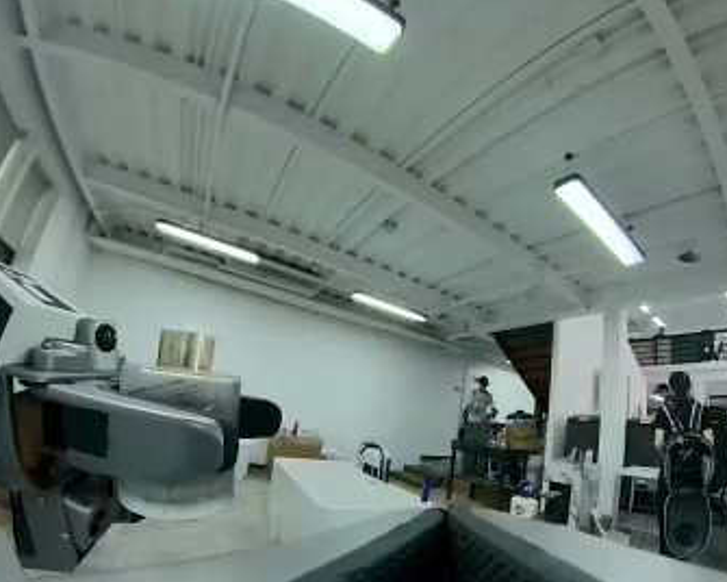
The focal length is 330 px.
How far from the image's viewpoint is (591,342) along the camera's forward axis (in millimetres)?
4220

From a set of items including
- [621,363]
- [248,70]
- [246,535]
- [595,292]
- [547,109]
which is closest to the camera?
[547,109]

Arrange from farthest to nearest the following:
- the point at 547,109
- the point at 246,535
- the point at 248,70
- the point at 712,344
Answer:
the point at 712,344 > the point at 246,535 > the point at 248,70 > the point at 547,109

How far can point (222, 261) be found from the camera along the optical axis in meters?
4.969

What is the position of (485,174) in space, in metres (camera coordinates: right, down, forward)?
(0.932, -0.959, 2.475)

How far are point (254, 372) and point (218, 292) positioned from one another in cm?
139.1

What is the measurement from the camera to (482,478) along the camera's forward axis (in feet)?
13.219

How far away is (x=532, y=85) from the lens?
5.418 ft

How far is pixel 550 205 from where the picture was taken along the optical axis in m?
2.549

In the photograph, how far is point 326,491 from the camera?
212.3 cm

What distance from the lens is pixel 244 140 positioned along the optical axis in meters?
2.791

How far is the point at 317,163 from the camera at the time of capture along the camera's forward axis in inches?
114.35

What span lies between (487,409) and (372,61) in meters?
5.084

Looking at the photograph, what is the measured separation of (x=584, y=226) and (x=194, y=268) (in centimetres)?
510.9

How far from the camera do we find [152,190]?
361.5 centimetres

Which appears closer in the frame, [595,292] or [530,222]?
[530,222]

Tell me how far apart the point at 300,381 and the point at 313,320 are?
3.441 ft

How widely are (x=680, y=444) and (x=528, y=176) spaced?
98.59 inches

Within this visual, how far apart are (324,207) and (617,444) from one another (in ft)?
13.613

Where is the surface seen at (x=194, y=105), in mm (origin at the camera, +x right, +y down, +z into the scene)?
(-1396, -1487, 2495)

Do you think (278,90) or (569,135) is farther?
(278,90)

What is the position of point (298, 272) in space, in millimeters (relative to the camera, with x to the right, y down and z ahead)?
(-956, -276, 4947)
